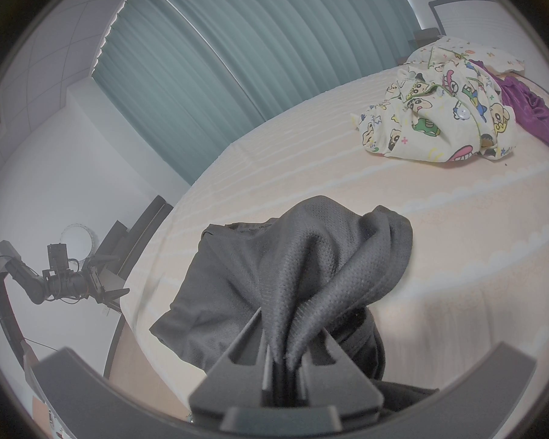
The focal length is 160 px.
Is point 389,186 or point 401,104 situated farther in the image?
point 401,104

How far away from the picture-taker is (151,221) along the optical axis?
1783 mm

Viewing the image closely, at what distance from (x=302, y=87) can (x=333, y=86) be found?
0.26 meters

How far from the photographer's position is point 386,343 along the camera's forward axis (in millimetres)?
70

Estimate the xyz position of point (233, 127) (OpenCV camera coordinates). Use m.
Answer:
(-0.441, -0.989, 1.524)

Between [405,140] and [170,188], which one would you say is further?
[170,188]

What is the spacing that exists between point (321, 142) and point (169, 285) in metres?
0.45

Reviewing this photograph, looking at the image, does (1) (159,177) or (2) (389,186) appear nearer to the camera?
(2) (389,186)

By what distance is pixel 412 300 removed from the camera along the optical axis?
0.08 meters

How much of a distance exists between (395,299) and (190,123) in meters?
2.16

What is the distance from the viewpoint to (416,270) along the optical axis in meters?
0.09

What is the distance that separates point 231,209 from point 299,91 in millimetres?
1401

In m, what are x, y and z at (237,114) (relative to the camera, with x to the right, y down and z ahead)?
(-0.376, -1.070, 1.408)

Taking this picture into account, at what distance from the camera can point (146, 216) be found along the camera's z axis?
1.76m

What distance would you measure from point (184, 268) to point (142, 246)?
1921 millimetres

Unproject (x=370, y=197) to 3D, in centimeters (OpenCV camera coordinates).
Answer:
(10.6, -2.5, 15.6)

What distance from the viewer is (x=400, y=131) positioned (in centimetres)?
15.8

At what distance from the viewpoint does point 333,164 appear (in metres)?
0.24

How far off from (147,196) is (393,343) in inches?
103.43

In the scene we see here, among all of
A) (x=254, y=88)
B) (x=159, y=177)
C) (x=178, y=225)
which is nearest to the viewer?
(x=178, y=225)

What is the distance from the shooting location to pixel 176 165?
6.799ft

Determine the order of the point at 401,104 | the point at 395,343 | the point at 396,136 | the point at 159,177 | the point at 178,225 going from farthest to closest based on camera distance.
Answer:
1. the point at 159,177
2. the point at 178,225
3. the point at 401,104
4. the point at 396,136
5. the point at 395,343

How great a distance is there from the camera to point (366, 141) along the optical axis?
0.20 m
